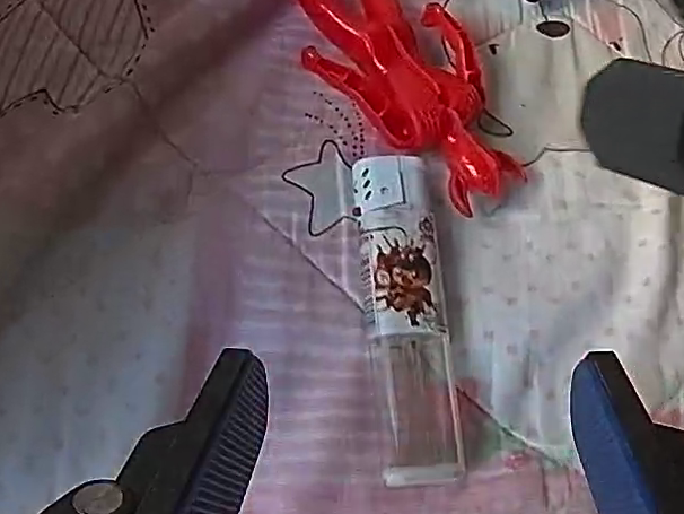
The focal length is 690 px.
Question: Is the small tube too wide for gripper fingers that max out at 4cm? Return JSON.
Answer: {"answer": false}

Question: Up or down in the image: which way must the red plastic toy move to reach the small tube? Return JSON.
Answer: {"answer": "down"}

